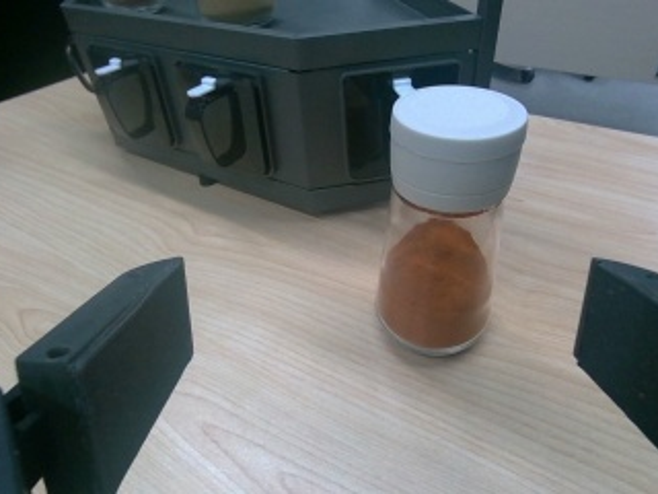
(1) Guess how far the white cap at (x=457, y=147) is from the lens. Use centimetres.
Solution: 19.9 centimetres or so.
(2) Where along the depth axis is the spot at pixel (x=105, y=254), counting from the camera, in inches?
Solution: About 15.2 inches.
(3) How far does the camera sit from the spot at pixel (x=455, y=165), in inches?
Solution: 8.1 inches from the camera.
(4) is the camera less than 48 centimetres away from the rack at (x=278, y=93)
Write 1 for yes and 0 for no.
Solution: 1
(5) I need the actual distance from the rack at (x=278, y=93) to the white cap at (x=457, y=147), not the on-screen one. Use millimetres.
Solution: Estimated: 188 millimetres.
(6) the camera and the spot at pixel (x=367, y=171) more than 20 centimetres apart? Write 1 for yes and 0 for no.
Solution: 1
